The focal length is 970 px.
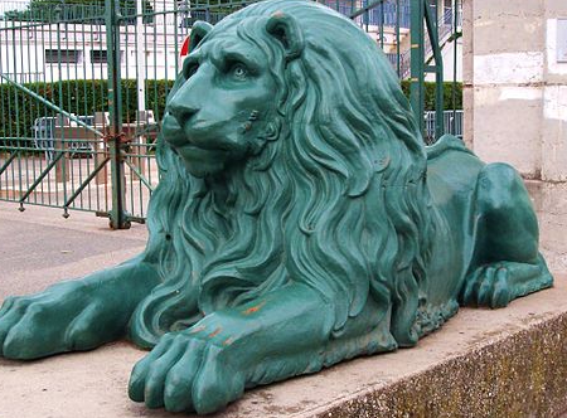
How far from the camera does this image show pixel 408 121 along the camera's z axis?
3.43m

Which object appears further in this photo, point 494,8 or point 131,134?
point 131,134

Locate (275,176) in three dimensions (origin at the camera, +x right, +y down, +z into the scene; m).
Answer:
(-0.03, -0.11, 3.21)

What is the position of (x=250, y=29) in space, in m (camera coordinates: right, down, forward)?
(-0.11, -0.60, 3.21)

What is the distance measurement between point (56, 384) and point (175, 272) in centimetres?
60

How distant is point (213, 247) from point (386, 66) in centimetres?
88

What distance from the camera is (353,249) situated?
3.18 m

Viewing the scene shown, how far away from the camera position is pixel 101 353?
353cm

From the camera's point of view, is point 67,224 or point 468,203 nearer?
point 468,203

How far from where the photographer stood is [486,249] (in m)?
4.35

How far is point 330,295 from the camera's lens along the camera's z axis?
3.13m

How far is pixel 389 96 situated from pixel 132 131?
32.1ft

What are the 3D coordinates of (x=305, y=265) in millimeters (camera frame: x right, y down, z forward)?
(71, 182, 3141)

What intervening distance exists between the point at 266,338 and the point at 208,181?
2.14 feet

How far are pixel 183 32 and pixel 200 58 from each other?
32.9 ft

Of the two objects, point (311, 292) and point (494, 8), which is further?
point (494, 8)

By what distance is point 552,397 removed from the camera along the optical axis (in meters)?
4.13

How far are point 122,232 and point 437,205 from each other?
21.6 feet

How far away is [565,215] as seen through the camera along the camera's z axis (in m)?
6.91

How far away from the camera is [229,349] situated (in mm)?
2833

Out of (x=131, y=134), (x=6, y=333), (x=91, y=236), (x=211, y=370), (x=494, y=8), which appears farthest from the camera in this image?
(x=131, y=134)

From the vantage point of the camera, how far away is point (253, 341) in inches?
114

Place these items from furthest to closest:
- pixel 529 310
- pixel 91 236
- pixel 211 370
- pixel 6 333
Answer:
pixel 91 236 > pixel 529 310 > pixel 6 333 > pixel 211 370
